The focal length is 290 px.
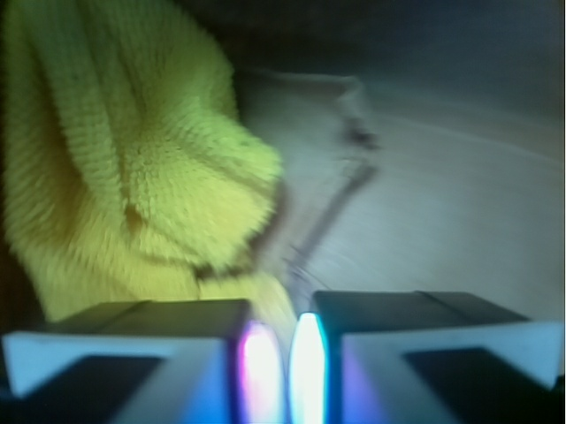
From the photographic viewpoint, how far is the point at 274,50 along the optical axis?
3.75 inches

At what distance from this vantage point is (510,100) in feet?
0.259

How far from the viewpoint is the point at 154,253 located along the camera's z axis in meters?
0.080

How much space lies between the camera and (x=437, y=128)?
0.273ft

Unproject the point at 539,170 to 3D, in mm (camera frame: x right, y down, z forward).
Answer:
(76, -13, 75)

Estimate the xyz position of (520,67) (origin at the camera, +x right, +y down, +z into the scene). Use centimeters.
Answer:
(7.2, -4.3, 7.5)

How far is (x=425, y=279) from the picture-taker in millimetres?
72

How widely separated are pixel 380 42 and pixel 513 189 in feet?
0.187

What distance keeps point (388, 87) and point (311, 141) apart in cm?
3.0

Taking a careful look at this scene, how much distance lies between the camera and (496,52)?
7.5cm

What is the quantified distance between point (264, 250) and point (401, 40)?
75 mm

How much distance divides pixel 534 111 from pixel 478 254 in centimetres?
4.8

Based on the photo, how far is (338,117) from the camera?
8.9cm

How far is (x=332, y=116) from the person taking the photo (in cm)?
8.9

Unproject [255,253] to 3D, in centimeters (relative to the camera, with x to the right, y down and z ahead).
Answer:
(-0.4, 1.0, 8.1)

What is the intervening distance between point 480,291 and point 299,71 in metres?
0.083

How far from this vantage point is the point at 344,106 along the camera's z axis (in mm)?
89

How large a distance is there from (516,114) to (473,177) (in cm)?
2.5
